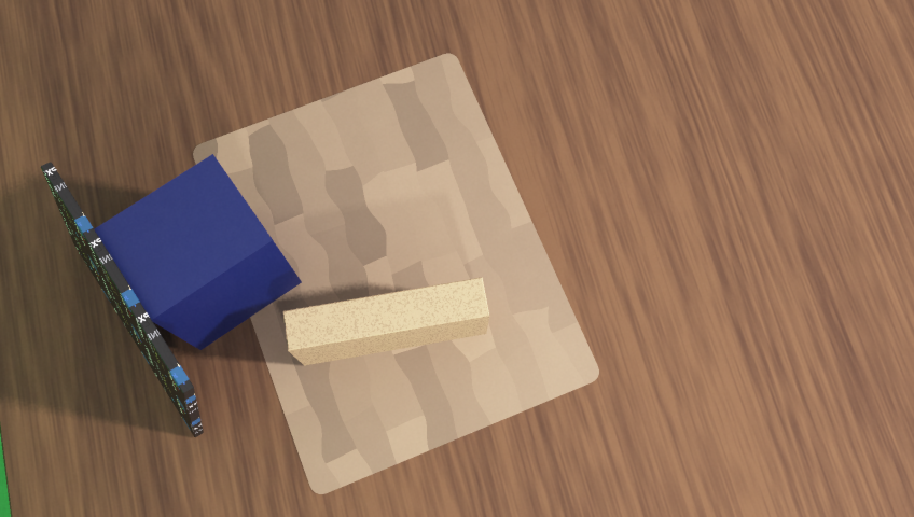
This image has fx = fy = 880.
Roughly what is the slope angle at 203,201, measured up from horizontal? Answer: 0 degrees
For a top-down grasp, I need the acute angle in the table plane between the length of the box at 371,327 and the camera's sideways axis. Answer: 10 degrees
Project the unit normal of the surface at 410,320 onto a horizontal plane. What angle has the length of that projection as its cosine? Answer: 90 degrees
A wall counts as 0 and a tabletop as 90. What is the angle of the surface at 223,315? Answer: 0 degrees
